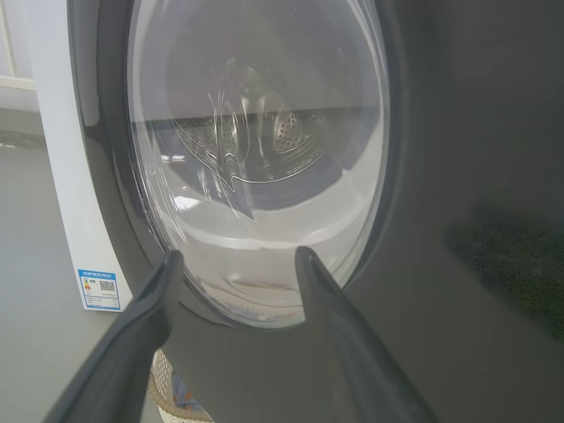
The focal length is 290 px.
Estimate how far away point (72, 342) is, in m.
0.529
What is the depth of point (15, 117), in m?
1.156
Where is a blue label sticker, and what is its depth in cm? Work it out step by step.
Pixel: (98, 288)
Opposite edges: (81, 293), (117, 287)
Apparent span = sqrt((117 - 81)**2 + (293 - 287)**2) = 36 px
Real span ~ 7.1 cm
Distance = focal length * real span / apparent span = 290 * 7.1 / 36 = 57.2 cm
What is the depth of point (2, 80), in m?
1.055
